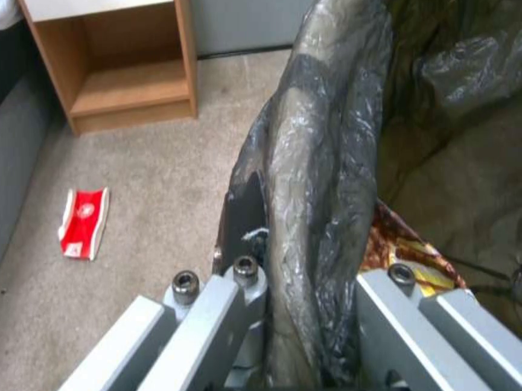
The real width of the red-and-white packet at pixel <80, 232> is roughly 10.4cm.
